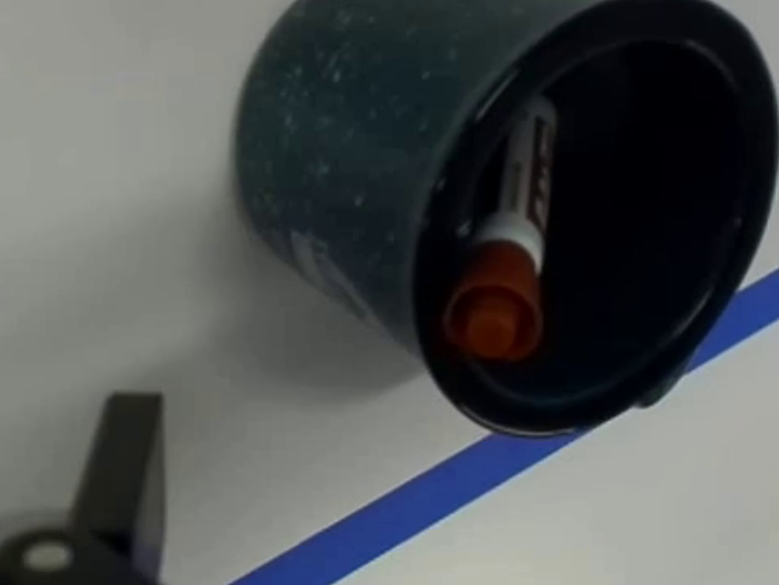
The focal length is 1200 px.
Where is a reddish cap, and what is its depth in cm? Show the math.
Position in the image: (489, 316)
Edge pixels: (449, 302), (538, 302)
Apparent span = 538 − 449 = 89 px
Actual span ≈ 1.7 cm
Distance from the camera = focal length × actual span / apparent span = 1200 × 1.7 / 89 = 22.9 cm
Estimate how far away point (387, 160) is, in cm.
25.0
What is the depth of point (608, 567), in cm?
45.2
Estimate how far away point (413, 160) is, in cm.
24.3
